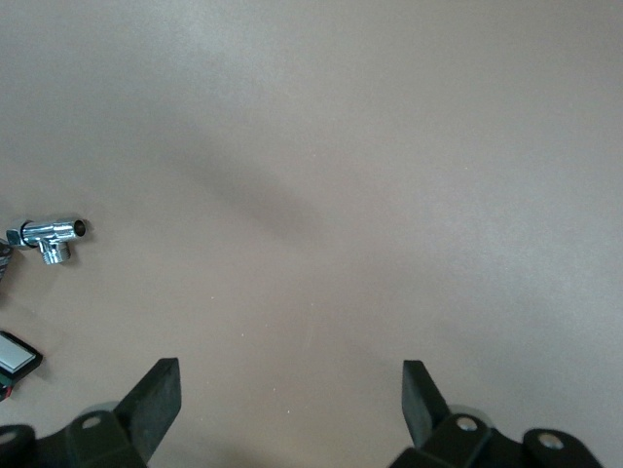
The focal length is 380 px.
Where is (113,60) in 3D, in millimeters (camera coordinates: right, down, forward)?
(-162, -142, 300)

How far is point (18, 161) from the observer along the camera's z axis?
1.060ft

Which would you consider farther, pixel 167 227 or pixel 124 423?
pixel 167 227

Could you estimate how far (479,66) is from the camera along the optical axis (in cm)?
27.8

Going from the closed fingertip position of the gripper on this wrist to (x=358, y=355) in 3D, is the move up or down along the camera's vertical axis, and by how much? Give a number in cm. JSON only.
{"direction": "down", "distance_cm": 4.1}

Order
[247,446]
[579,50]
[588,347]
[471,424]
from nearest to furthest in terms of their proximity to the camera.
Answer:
[471,424], [579,50], [588,347], [247,446]

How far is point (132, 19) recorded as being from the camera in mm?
293

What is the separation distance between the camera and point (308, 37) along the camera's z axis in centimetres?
28.5

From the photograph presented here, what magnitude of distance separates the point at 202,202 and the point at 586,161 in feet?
0.996

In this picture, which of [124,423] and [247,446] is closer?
[124,423]

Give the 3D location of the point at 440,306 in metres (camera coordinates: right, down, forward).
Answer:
(0.106, 0.057, 0.316)

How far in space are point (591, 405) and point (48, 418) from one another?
0.507 metres

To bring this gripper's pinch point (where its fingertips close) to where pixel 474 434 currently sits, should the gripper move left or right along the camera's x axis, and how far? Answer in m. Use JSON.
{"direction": "right", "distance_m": 0.053}

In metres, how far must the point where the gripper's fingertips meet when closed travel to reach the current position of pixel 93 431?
0.082

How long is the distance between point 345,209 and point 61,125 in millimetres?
248

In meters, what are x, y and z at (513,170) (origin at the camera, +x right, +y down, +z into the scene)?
(0.154, -0.053, 0.290)

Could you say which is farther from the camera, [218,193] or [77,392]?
[77,392]

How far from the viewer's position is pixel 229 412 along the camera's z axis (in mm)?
354

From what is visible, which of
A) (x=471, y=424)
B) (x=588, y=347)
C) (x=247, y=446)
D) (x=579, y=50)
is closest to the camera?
(x=471, y=424)

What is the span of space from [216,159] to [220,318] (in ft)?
0.454

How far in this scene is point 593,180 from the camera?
287 millimetres

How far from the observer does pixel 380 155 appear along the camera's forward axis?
29.7 cm

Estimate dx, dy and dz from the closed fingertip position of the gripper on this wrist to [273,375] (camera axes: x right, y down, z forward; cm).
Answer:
(-2.7, 6.3, 17.8)

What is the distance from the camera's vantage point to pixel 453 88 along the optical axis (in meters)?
0.283

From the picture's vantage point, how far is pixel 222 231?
0.320 meters

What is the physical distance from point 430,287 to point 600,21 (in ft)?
0.740

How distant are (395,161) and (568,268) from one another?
164 mm
